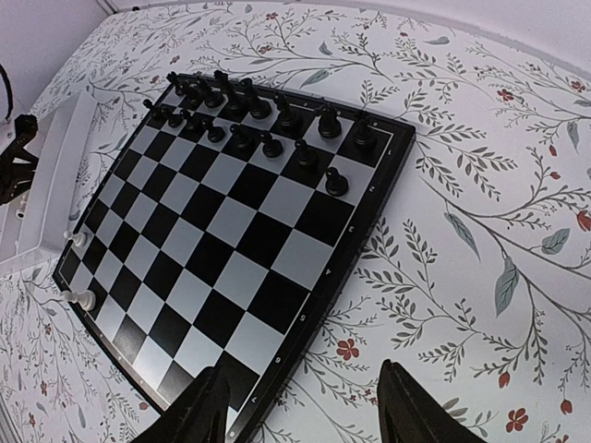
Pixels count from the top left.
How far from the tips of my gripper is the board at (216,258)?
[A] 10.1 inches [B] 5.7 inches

B

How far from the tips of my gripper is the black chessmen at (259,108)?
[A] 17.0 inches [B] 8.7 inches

B

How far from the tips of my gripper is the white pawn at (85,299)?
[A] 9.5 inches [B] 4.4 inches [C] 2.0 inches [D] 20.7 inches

A

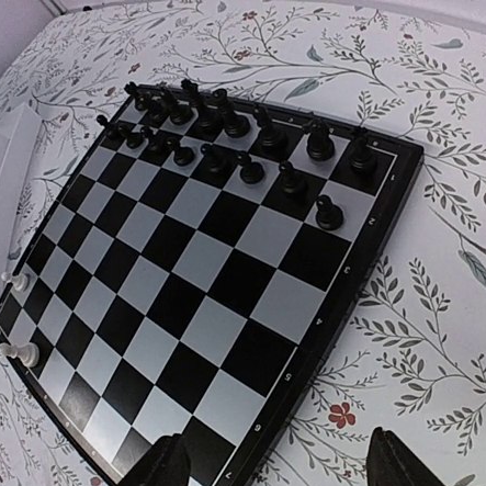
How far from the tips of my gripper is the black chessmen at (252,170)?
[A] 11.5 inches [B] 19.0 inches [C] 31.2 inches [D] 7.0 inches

D

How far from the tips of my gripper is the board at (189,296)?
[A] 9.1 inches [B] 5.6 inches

B

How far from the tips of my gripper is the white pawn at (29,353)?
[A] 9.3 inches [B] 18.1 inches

A

